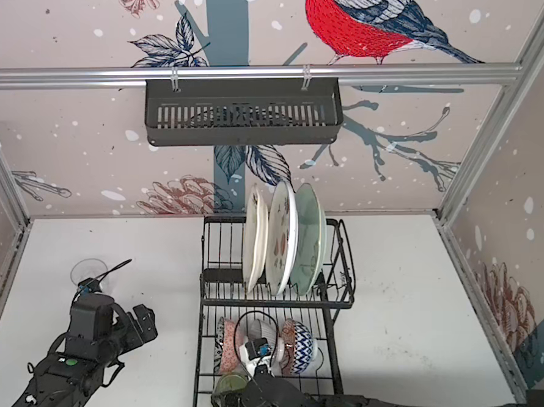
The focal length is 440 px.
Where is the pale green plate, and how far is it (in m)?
(307, 267), 0.692 m
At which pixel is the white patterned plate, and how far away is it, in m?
(284, 261), 0.692 m
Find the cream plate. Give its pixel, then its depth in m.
(255, 249), 0.696 m
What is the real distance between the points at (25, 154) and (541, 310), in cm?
122.1
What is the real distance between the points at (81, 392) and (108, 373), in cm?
33.9
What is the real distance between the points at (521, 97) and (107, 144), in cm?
94.7
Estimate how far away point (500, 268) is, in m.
1.035
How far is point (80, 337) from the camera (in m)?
0.659
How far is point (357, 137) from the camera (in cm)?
110.7
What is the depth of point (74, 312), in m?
0.655
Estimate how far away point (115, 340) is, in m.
0.745
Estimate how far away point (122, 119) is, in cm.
104.2
